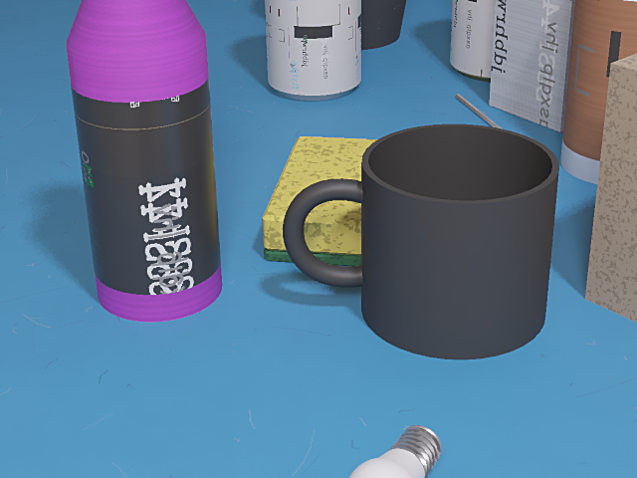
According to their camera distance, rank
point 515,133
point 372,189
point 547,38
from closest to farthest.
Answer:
point 372,189 → point 515,133 → point 547,38

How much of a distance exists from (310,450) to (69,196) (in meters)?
0.278

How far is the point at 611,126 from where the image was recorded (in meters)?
0.502

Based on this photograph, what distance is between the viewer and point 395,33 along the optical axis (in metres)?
0.901

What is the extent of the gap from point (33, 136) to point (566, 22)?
13.87 inches

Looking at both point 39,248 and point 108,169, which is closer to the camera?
point 108,169

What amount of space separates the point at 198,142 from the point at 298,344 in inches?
4.03

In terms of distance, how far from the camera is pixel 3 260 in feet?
1.941

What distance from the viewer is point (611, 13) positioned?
0.615 metres

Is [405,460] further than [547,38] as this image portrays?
No

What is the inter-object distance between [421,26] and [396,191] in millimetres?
494

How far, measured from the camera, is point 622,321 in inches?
20.81

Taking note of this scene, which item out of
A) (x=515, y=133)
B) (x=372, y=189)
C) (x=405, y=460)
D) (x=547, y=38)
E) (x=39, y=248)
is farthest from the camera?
(x=547, y=38)

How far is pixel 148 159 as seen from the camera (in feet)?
1.627

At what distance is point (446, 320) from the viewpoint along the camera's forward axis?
493mm

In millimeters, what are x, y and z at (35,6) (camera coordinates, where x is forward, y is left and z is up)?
(1014, 256, 210)

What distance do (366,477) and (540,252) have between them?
15.1cm

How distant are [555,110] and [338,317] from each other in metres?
0.269

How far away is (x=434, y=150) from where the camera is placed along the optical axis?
0.547m

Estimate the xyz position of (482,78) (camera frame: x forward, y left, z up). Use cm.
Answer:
(81.7, -11.9, 11.7)

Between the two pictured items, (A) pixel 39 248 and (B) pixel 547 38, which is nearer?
(A) pixel 39 248

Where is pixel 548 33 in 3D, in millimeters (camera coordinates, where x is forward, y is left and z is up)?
(714, -147, 131)

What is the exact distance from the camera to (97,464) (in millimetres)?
442
